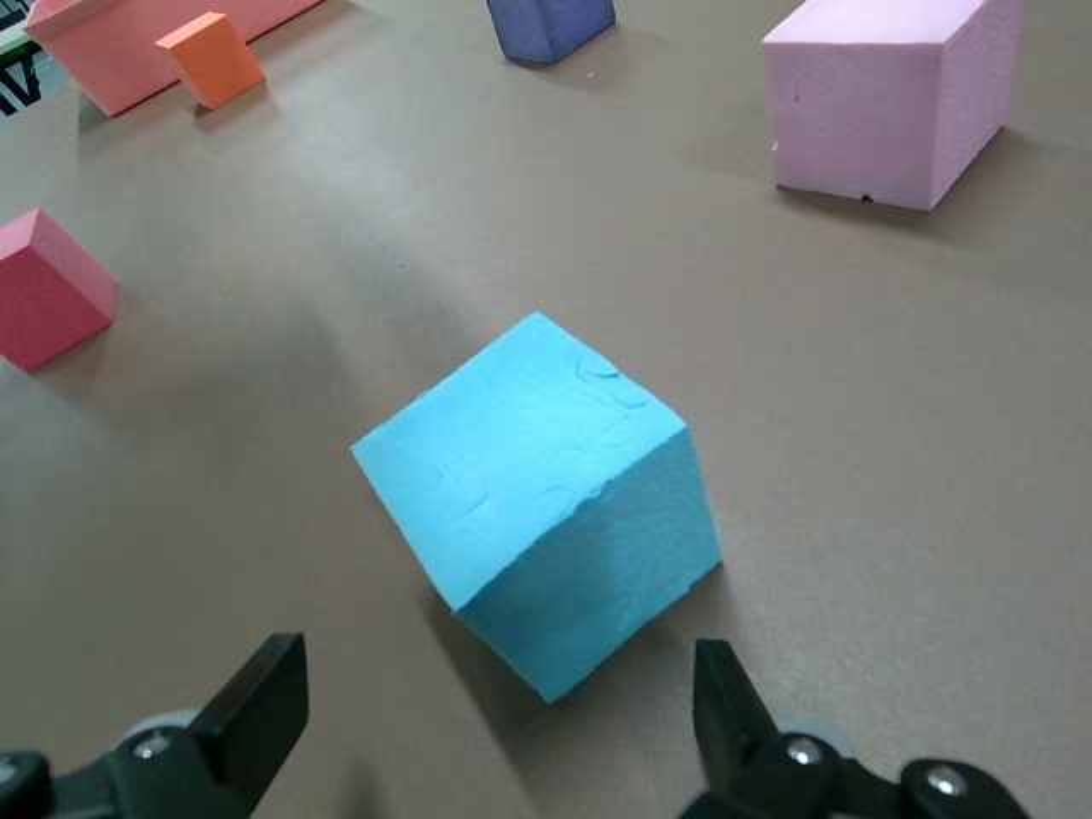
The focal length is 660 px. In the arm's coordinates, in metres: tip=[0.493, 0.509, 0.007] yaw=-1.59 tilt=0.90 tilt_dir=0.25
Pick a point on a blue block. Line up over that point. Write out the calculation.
Blue block: pixel (536, 29)
Where the gripper would land: (506, 652)
Gap right in the image ≈ 0.011 m
Gap up in the image ≈ 0.407 m
Image right, in the arm's axes = (cos(yaw), sin(yaw)) = (cos(-1.59), sin(-1.59)) = (-0.019, -1.000)
Image up, in the arm's axes = (-sin(yaw), cos(yaw)) = (1.000, -0.019)
Move = gap right × image right + gap up × image up = 0.011 × (-0.019, -1.000) + 0.407 × (1.000, -0.019) = (0.407, -0.019) m
Target = tip + move = (0.493, 0.509) + (0.407, -0.019) = (0.900, 0.490) m
Length of the move = √(0.407² + (-0.019)²) = 0.407 m
Lined up before moving (within 0.02 m)? 0.407 ≥ 0.02, so no
